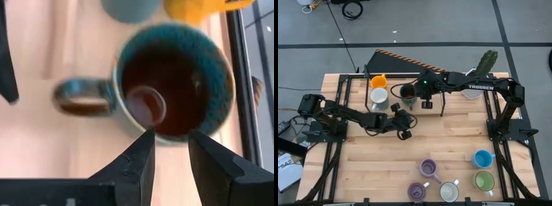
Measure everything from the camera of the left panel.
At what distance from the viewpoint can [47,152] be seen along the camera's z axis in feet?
0.860

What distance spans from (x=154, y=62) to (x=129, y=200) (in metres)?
0.170

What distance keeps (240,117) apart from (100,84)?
27.3 cm

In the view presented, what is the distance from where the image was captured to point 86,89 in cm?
14.8

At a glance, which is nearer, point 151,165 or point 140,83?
point 151,165

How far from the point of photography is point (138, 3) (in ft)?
0.773

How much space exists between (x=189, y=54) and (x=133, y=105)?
0.259 ft

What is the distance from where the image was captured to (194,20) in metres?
0.283

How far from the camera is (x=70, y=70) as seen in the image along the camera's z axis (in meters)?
0.290

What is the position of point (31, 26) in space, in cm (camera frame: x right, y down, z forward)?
(-14.8, -10.7, 29.0)

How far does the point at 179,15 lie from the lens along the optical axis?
281 mm

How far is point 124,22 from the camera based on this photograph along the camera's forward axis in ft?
0.901

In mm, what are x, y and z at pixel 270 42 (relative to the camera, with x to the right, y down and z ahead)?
(1085, -492, 1511)

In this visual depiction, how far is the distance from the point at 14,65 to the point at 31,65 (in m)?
0.020

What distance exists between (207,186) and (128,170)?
1.41 inches

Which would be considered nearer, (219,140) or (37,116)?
(37,116)

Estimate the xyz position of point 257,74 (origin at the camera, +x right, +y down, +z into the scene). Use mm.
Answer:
(911, -215, 1410)

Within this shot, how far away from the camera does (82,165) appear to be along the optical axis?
226 mm

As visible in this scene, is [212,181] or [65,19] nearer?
[212,181]

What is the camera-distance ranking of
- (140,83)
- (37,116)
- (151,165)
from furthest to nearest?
1. (37,116)
2. (140,83)
3. (151,165)

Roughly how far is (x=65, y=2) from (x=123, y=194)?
1.105 feet

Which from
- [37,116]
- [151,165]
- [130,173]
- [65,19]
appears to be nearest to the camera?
[130,173]

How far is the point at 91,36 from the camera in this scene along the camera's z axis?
0.860 ft
